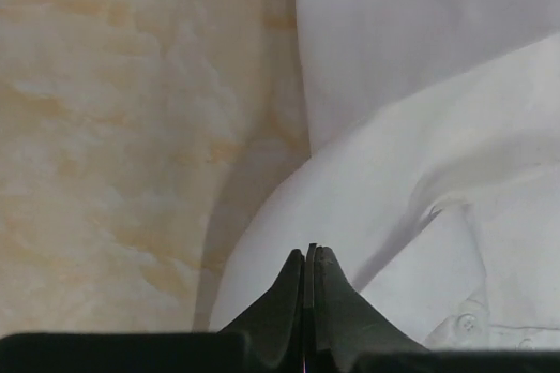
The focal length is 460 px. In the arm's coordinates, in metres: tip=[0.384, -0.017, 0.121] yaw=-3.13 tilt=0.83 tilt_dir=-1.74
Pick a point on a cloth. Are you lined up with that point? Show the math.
Cloth: at (524, 189)
Where the gripper would land if it went straight down: (285, 231)
Offset right in the picture ≈ 0.145 m
Offset up in the picture ≈ 0.017 m
Picture right, in the arm's axes = (cos(yaw), sin(yaw)) = (cos(-3.13), sin(-3.13)) = (-1.000, -0.012)
Picture up, in the arm's axes = (-sin(yaw), cos(yaw)) = (0.012, -1.000)
Move = offset right × picture right + offset up × picture up = 0.145 × (-1.000, -0.012) + 0.017 × (0.012, -1.000) = (-0.145, -0.019) m
Target = tip + move = (0.384, -0.017) + (-0.145, -0.019) = (0.239, -0.036) m
Length of the move = √((-0.145)² + (-0.019)²) = 0.146 m
Lined up (within 0.02 m)? 0.146 ≥ 0.02, so no
